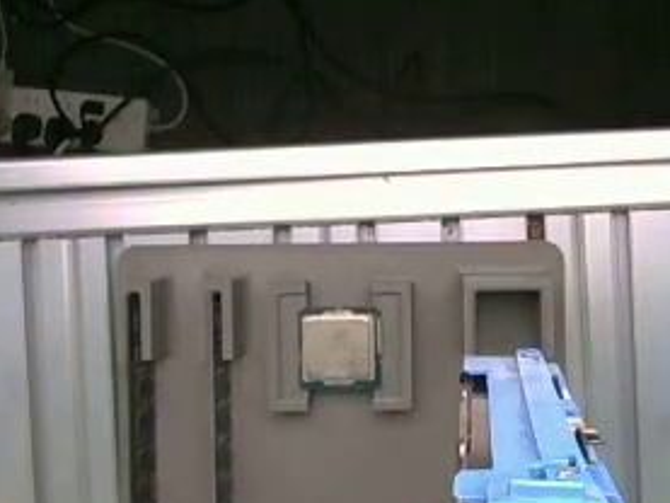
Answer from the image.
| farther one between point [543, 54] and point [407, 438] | Point [543, 54]. |
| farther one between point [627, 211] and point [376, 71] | Point [376, 71]. |
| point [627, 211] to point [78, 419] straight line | 27.8 cm. |
